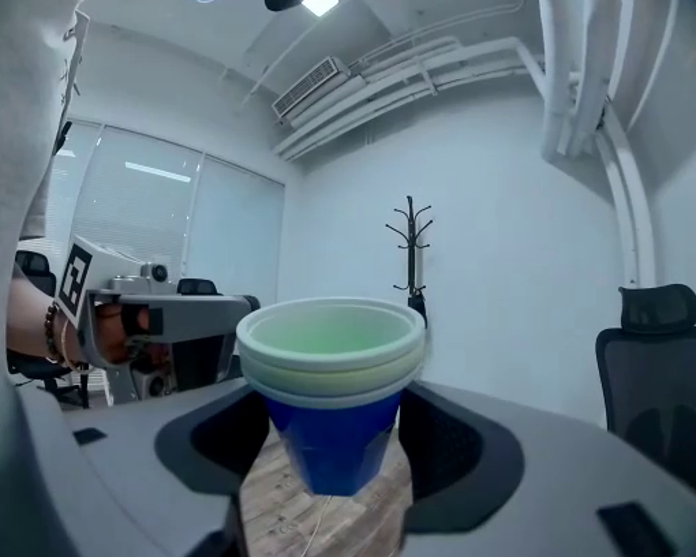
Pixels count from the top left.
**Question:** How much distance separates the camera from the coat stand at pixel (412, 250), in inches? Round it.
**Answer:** 60 in.

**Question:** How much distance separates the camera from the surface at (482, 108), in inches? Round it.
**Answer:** 52 in.

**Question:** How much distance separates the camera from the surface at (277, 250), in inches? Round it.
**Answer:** 99 in.

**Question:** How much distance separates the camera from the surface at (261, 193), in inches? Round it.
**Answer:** 90 in.

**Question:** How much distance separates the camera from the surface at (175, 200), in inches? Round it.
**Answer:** 59 in.

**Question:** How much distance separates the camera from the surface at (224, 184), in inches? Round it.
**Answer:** 75 in.

